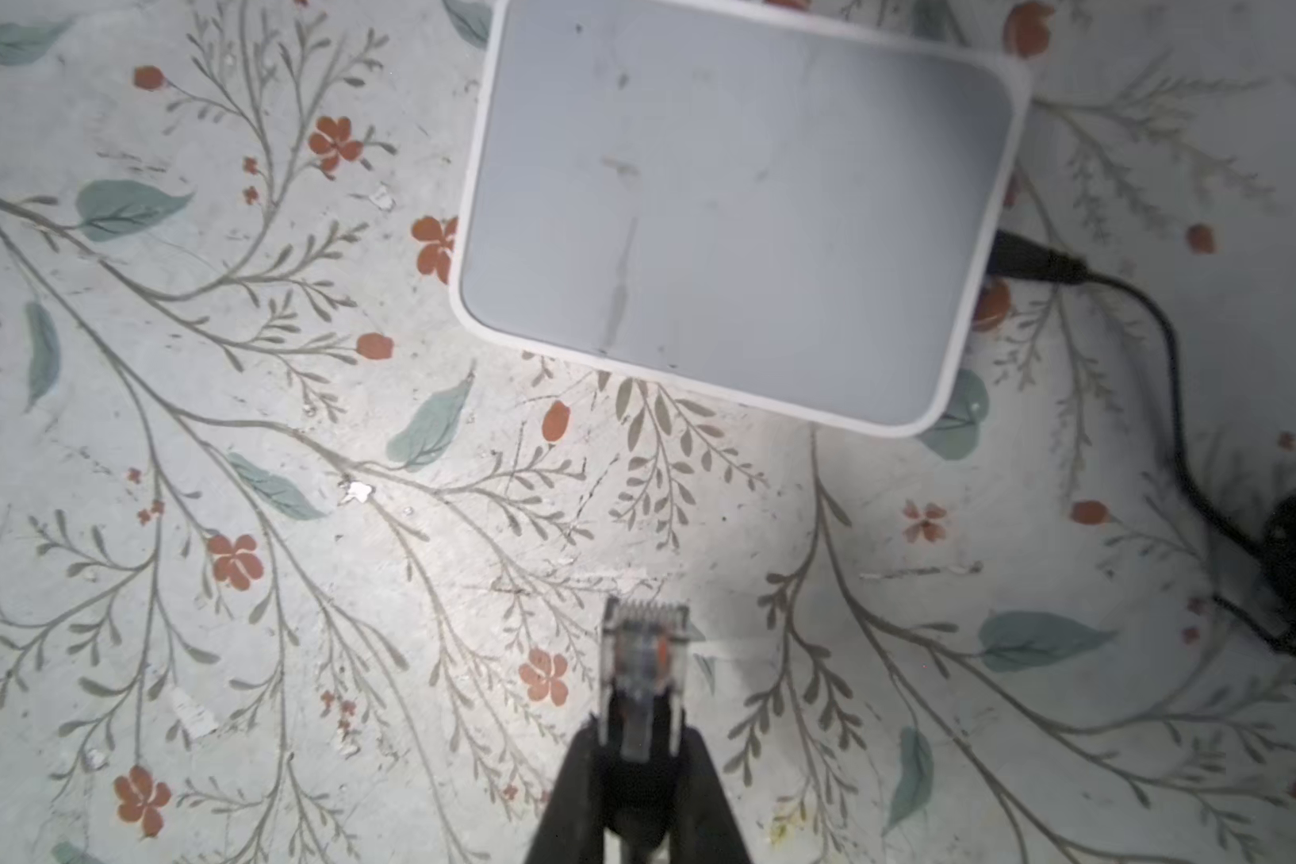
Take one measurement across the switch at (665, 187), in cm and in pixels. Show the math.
Actual size ≈ 10.3 cm
Endpoints: (471, 146), (987, 256)
Apparent size = √((987 - 471)² + (256 - 146)²) = 528 px
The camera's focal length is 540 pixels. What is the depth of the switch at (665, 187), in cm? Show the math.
Depth = focal length · actual size / apparent size = 540 · 10.3 / 528 = 10.5 cm
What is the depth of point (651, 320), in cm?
10.8
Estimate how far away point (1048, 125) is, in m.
0.120
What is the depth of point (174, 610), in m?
0.146
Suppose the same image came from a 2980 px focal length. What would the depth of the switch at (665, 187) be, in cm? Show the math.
Depth = focal length · actual size / apparent size = 2980 · 10.3 / 528 = 58.1 cm
